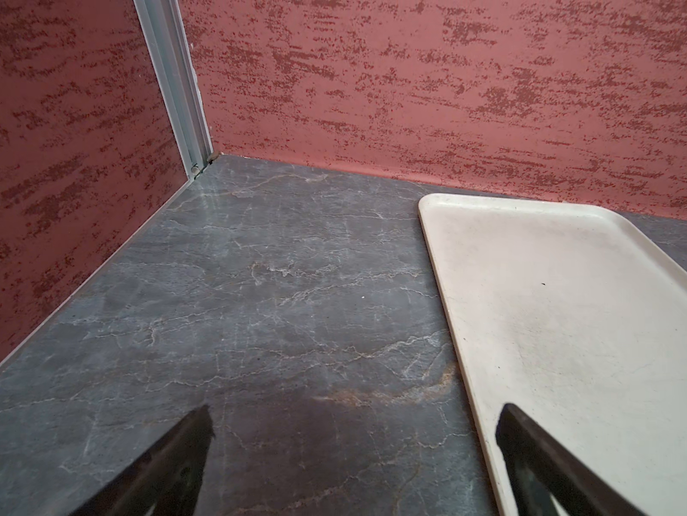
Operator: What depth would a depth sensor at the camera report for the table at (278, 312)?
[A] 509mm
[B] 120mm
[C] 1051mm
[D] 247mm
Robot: D
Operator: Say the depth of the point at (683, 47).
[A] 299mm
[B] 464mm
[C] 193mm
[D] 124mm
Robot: A
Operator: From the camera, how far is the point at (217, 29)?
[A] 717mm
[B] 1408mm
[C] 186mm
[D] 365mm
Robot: D
